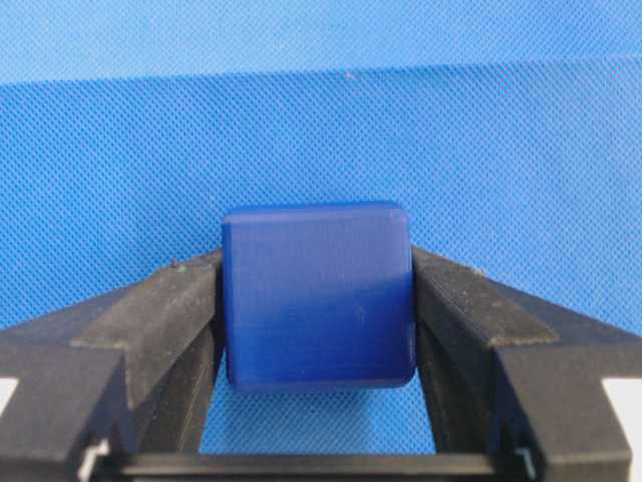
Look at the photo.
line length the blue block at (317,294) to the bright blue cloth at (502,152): 7.7 centimeters
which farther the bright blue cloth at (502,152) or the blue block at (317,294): the bright blue cloth
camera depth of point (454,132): 18.1 centimeters
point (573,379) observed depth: 8.8 centimeters
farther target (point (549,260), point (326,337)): point (549,260)
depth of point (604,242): 18.0 centimeters
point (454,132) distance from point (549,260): 4.5 centimeters
